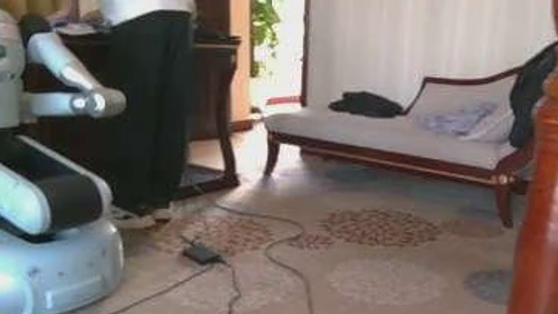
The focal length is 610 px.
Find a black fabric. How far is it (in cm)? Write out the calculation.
Location: (150, 45)
Edge pixels: (151, 13), (151, 208)
Size in the image = 208 - 13 = 195 px
Real size ~ 83.7 cm
Depth = focal length * real size / size in the image = 610 * 83.7 / 195 = 261.8 cm
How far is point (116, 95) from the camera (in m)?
2.015
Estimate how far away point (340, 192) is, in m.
3.490
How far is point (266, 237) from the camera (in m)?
2.681
